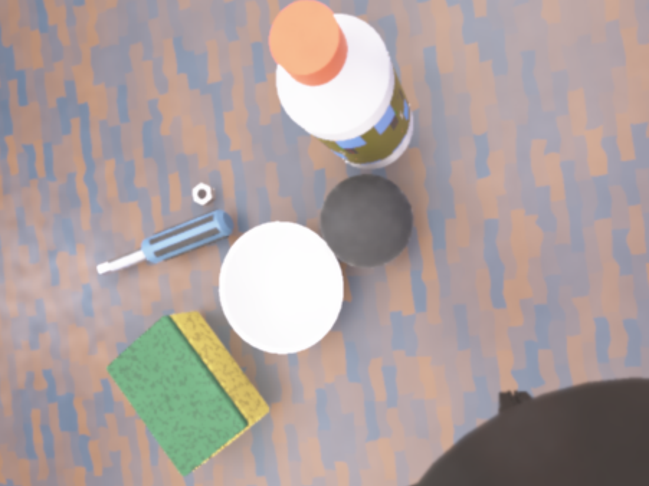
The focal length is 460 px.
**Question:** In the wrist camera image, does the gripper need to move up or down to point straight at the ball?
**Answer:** up

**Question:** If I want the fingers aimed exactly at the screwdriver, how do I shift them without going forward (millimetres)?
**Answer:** left 180, up 13

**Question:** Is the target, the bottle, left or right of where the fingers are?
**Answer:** left

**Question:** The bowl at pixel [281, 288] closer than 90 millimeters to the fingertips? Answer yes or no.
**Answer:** no

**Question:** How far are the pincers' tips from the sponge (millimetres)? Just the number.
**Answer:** 239

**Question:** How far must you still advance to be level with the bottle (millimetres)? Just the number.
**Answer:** 105

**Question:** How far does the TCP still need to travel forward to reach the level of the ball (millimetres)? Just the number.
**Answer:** 139

